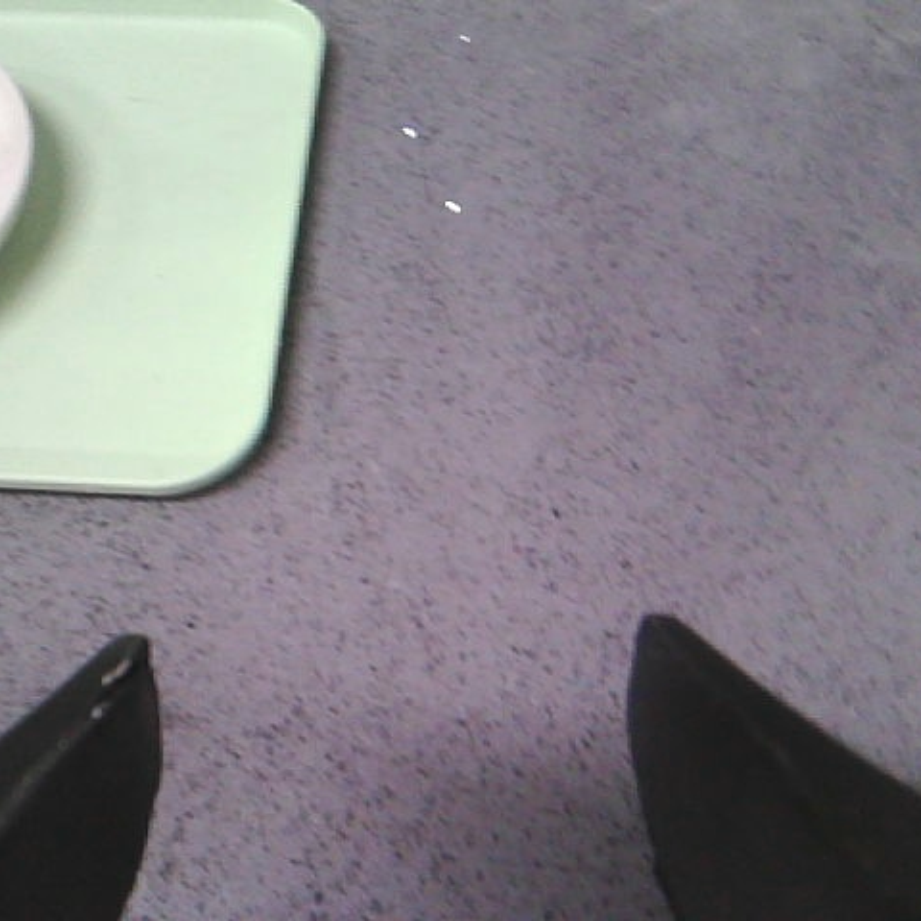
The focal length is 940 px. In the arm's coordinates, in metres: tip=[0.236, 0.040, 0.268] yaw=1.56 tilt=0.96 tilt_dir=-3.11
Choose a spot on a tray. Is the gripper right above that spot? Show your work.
Tray: pixel (106, 363)
Going straight down, the gripper lands at: (455, 905)
Gap right in the picture ≈ -0.116 m
Gap up in the picture ≈ 0.178 m
Picture right, in the arm's axes = (cos(yaw), sin(yaw)) = (cos(1.56), sin(1.56)) = (0.011, 1.000)
Picture up, in the arm's axes = (-sin(yaw), cos(yaw)) = (-1.000, 0.011)
Move = gap right × picture right + gap up × picture up = -0.116 × (0.011, 1.000) + 0.178 × (-1.000, 0.011) = (-0.179, -0.114) m
Goal = tip + move = (0.236, 0.040) + (-0.179, -0.114) = (0.057, -0.074) m
Distance to move = √((-0.179)² + (-0.114)²) = 0.212 m
Lined up (within 0.02 m)? 0.212 ≥ 0.02, so no
